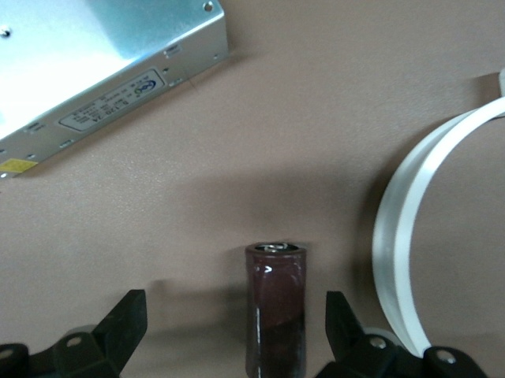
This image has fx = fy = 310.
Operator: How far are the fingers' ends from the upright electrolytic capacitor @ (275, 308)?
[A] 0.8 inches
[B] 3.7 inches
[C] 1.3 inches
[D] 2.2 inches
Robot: C
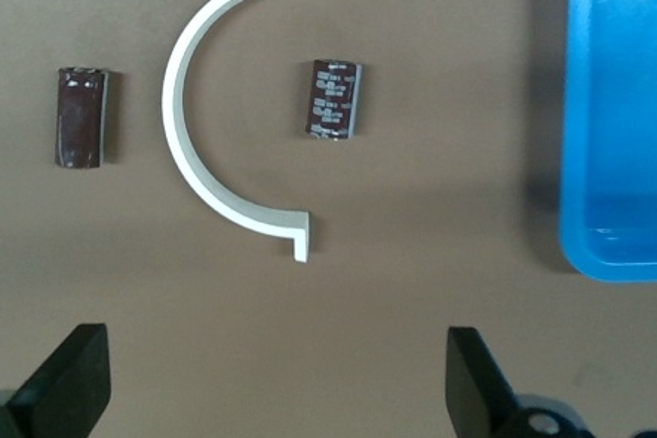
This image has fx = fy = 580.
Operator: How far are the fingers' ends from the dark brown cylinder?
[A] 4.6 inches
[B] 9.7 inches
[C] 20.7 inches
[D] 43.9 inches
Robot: B
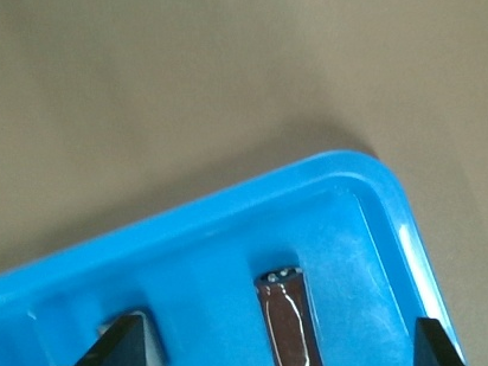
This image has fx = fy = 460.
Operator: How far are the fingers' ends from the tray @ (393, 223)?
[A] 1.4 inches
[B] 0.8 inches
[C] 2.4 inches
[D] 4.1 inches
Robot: D
